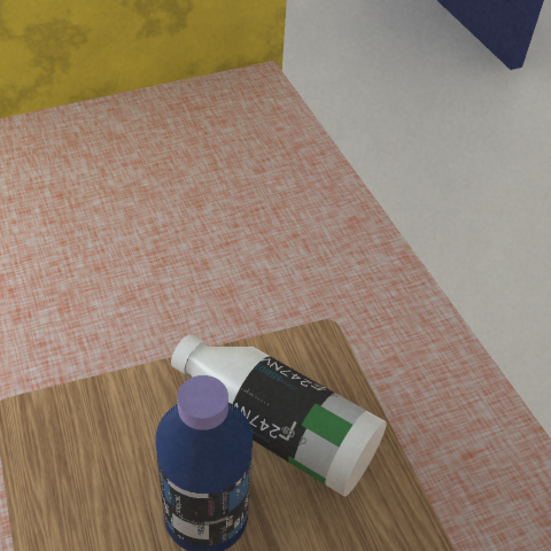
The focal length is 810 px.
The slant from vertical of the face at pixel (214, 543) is 0°.
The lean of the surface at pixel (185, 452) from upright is 30°.
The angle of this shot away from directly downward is 42°.
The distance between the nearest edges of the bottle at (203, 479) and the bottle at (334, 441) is 0.03 m.
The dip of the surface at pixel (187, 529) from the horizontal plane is 90°.
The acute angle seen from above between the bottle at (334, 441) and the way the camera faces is 60°.
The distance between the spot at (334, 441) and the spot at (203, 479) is 0.12 m.
